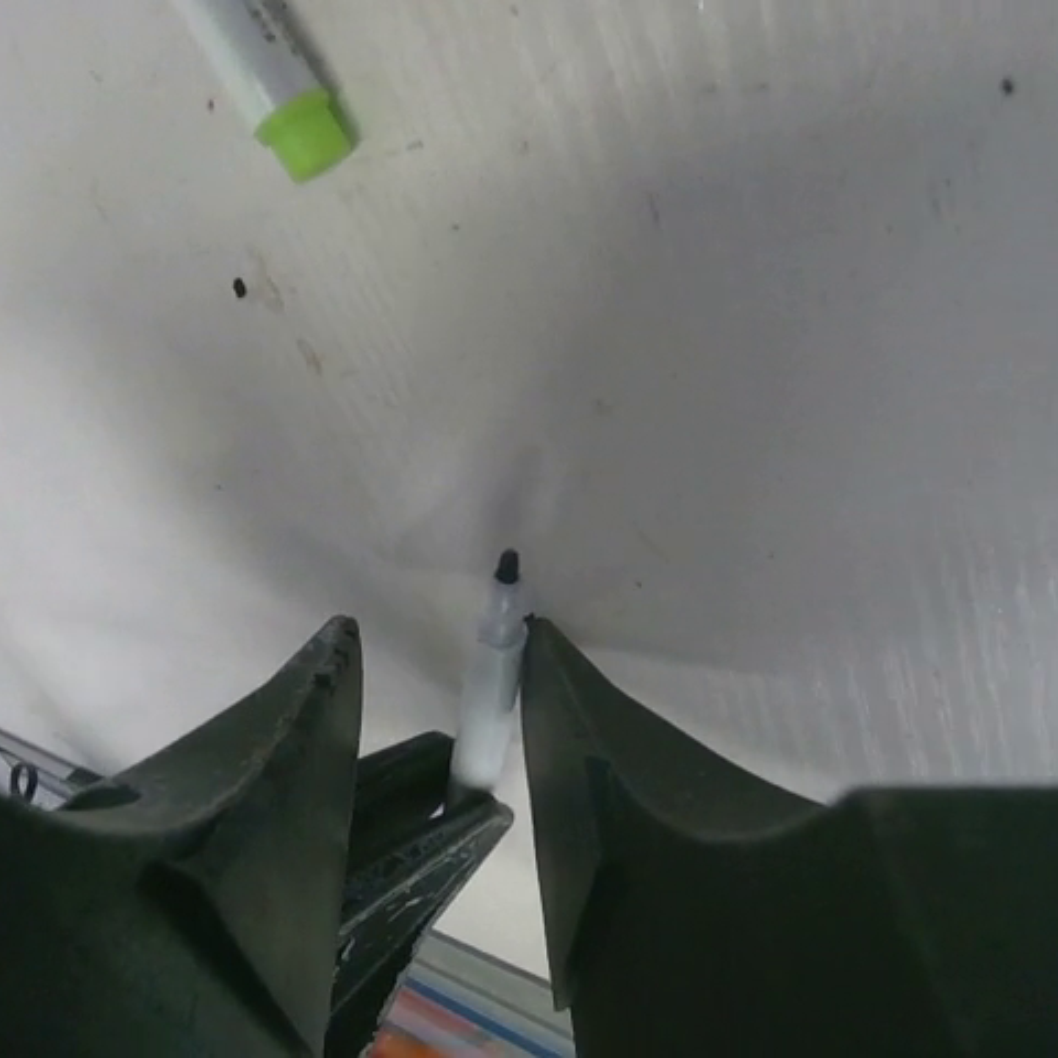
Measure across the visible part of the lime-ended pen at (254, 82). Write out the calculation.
Physical size ≈ 1.1 cm
Endpoints: (227, 98), (304, 55)
Size in the image = √((304 - 227)² + (98 - 55)²) = 88 px
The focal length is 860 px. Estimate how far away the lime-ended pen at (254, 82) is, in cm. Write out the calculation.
Distance = focal length · physical size / size in the image = 860 · 1.1 / 88 = 10.8 cm
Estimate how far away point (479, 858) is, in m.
0.165
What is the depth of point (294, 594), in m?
0.200
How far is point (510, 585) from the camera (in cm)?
14.4
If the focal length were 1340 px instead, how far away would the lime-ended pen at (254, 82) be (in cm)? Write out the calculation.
Distance = focal length · physical size / size in the image = 1340 · 1.1 / 88 = 16.8 cm
